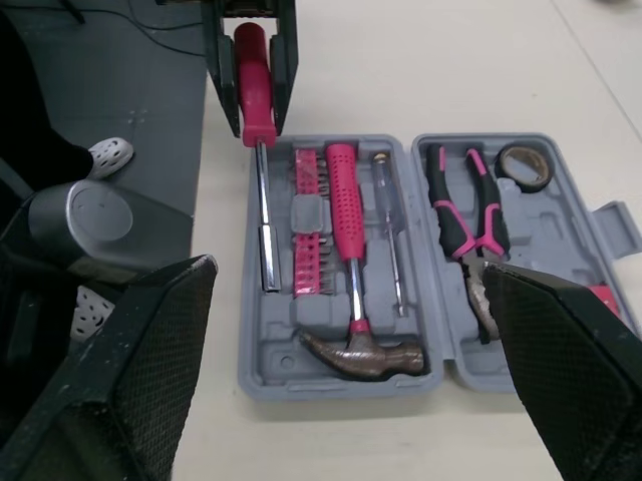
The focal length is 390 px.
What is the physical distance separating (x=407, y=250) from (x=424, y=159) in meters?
0.090

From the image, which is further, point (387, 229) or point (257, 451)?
point (387, 229)

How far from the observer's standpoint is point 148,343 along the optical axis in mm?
64

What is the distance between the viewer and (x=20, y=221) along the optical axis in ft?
1.118

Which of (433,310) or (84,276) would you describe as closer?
(433,310)

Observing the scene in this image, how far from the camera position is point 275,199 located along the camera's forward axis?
0.998ft

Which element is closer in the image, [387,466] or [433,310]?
[387,466]

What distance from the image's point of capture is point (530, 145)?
320mm

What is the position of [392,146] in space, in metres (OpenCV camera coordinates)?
(0.055, -0.076, 0.309)

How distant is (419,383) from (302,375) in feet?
0.224

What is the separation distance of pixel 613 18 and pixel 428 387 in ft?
1.598

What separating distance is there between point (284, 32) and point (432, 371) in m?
0.205

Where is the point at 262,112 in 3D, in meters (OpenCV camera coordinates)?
(-0.033, -0.072, 0.216)

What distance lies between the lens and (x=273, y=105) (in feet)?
0.720

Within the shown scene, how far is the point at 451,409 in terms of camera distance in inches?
9.10

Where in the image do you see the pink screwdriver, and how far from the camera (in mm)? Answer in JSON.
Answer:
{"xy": [253, 70], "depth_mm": 221}

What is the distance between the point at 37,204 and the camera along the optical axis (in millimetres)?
348

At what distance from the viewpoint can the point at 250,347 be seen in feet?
0.760
